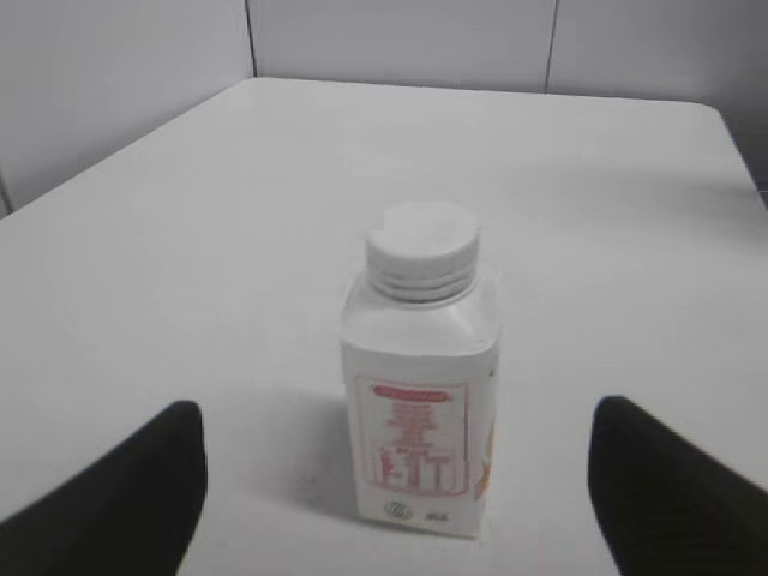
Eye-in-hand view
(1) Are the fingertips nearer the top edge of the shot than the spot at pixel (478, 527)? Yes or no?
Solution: yes
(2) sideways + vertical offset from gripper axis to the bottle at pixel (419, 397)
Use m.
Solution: right by 0.007, down by 0.021
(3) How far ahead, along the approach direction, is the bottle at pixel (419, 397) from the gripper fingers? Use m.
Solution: 0.049
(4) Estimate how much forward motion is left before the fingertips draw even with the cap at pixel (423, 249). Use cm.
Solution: 5.7
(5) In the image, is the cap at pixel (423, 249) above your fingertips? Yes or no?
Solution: yes
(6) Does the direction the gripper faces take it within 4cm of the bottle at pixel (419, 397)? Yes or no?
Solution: yes
